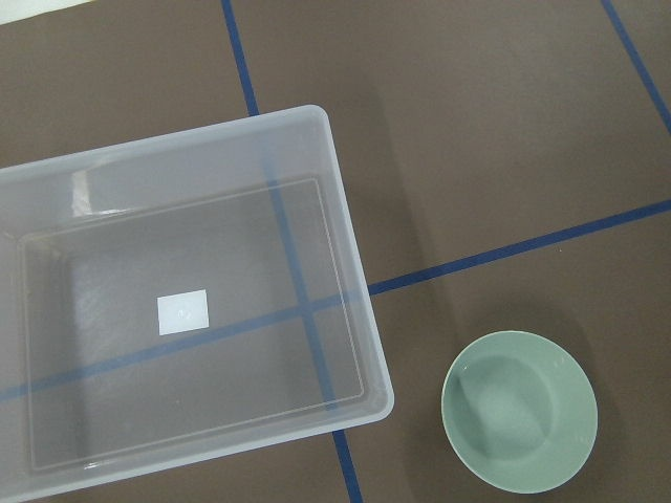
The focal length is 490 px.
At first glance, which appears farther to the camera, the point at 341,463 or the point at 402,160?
the point at 402,160

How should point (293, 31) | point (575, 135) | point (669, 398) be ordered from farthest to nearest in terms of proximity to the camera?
point (293, 31)
point (575, 135)
point (669, 398)

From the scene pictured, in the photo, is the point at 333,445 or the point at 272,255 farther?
the point at 272,255

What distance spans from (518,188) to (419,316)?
16.2cm

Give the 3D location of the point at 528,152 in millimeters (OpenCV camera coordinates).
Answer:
(192, -102, 485)

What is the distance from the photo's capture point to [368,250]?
460 mm

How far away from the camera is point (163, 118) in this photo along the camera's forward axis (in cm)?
50.1

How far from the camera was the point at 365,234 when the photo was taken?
1.521ft

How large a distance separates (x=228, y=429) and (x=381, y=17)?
447mm

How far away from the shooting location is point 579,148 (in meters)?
0.486

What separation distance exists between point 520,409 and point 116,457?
34.7 centimetres

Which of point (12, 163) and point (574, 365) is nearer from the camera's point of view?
point (574, 365)

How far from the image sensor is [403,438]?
1.361ft

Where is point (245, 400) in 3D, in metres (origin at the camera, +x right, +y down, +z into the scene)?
(-0.078, 0.127, 0.424)

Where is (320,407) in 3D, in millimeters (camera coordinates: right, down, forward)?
(-14, 132, 422)

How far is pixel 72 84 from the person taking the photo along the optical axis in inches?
20.25

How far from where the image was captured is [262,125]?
40.0cm

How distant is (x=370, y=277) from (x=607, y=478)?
261mm

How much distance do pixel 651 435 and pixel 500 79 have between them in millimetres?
364

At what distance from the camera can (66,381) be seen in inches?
16.89

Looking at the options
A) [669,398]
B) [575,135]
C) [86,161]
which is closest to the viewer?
[86,161]

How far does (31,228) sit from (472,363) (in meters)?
0.423

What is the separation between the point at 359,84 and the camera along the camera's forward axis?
1.670 feet
